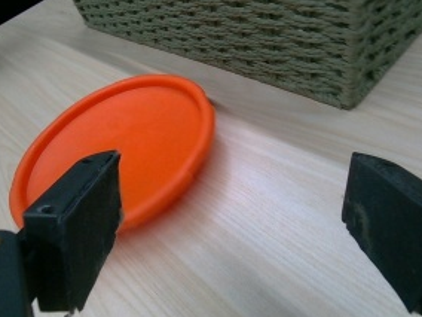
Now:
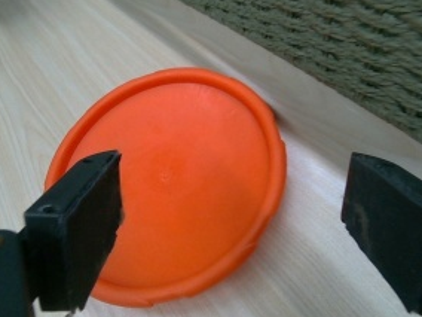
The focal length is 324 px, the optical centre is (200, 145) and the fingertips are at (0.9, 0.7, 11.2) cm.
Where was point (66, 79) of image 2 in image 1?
[35, 107]
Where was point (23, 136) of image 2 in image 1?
out of view
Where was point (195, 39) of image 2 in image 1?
[147, 65]
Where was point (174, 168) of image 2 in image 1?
[130, 153]
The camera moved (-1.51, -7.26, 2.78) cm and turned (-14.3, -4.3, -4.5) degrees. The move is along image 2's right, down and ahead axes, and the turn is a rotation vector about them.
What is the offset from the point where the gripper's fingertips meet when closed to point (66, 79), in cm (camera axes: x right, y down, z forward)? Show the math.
Match in image 1: (35, 107)
Lens distortion: small
Corrected for the turn = (35, 107) rotated by (14.3, 4.3, 4.5) degrees = (62, 11)
Shift in y = 11 - 79 = -68 px
Pixels from centre = 11 - 145 = -134 px
Depth = (focal length × move down - pixels from centre × move ahead) / shift = (324 × (-7.26) - (-134) × 2.78) / (-68) = (-2352.24 - (-372.52)) / (-68) = -1979.72 / (-68) = 29.1 cm
Right of the camera = (x - centre x) × depth / focal length = (66 - 200) × 29.1 / 324 = -12.0 cm
Down from the camera = (y - centre y) × depth / focal length = (79 - 145) × 29.1 / 324 = -5.9 cm
Offset = (right, down, depth) - fingertips = (-12.0, -5.9, 29.1) - (0.9, 0.7, 11.2) = (-12.9, -6.6, 17.9) cm
Between the fingers? no
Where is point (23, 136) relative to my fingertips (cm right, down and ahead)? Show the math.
Match in image 1: out of view, so can't triangulate
Depth by eye ≈ 27.1 cm
Right of the camera = (x - centre x) × depth / focal length = (23 - 200) × 27.1 / 324 = -14.8 cm
Down from the camera = (y - centre y) × depth / focal length = (136 - 145) × 27.1 / 324 = -0.8 cm
Offset = (right, down, depth) - fingertips = (-14.8, -0.8, 27.1) - (0.9, 0.7, 11.2) = (-15.7, -1.5, 15.9) cm
Between the fingers? no
